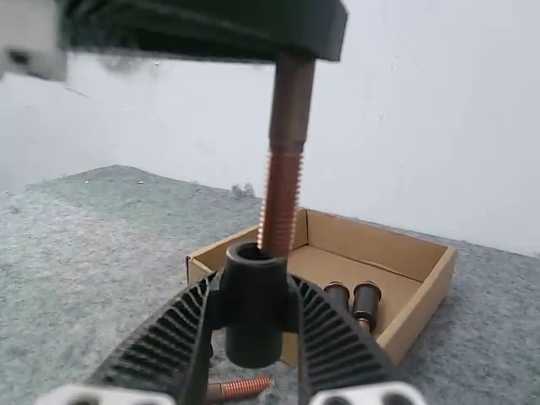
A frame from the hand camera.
Q: Give me the depth of point column 85, row 83. (Unit: millimetres) Digits only.
A: 662
Q: Point column 167, row 287 vs point column 202, row 364, which is nearer the lens?
A: point column 202, row 364
Q: How far off is point column 362, row 88 from point column 43, row 123? (Unit: millimetres) Digits only.
A: 663
Q: Point column 126, row 295 is how far from the camera? (Unit: millimetres) Digits only.
A: 297
Q: How far does point column 43, row 123 lie from the point of view of this shot? (Unit: millimetres) Digits only.
A: 766
Q: What's the camera depth reading for point column 255, row 353? (Unit: millimetres) Digits only.
A: 113
Q: please estimate depth for point column 362, row 88
(Unit: millimetres) Digits only.
A: 418
